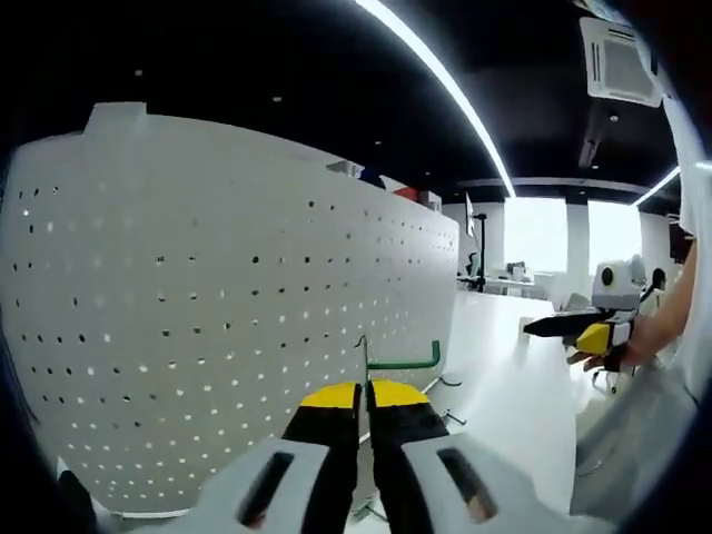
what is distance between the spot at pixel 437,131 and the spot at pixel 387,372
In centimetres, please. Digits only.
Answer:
337.2
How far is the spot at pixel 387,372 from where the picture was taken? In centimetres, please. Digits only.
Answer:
33.1
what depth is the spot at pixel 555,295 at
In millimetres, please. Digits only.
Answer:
3583
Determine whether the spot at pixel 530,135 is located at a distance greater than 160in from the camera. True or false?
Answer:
False
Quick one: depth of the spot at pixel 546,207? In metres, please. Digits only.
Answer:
3.998
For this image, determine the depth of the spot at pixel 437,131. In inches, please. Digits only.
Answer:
108.1
